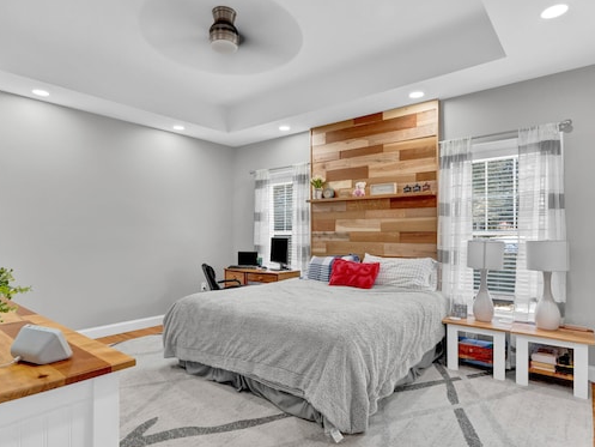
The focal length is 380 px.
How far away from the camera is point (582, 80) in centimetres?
338

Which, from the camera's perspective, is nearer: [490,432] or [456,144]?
[490,432]

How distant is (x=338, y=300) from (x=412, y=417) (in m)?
1.06

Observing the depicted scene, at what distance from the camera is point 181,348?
3.21 meters

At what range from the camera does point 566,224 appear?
11.1ft

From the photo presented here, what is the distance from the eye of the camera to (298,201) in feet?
17.2

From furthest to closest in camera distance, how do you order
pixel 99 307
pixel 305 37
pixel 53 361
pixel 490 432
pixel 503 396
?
pixel 99 307
pixel 305 37
pixel 503 396
pixel 490 432
pixel 53 361

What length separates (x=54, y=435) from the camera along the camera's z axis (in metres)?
1.07

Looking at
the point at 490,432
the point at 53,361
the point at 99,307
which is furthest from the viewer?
the point at 99,307

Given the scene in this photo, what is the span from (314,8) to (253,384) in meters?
2.93

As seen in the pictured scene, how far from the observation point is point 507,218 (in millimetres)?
3724

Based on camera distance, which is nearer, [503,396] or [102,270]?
[503,396]

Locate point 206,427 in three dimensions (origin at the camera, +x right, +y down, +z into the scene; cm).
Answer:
(-59, 131, 238)

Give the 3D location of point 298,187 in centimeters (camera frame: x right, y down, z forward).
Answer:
(1, -50, 525)

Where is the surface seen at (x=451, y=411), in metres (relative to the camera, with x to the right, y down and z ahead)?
(1.07, 1.31, 2.62)

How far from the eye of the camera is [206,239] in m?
5.71

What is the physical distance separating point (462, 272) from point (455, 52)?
2092 millimetres

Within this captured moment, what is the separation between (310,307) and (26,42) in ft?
11.4

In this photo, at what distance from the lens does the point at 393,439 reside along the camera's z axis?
2.26 metres

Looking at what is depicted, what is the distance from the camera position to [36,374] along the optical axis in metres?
1.10

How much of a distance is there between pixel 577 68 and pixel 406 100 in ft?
4.85

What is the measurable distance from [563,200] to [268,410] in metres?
3.03

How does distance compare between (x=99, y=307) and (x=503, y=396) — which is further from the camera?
(x=99, y=307)
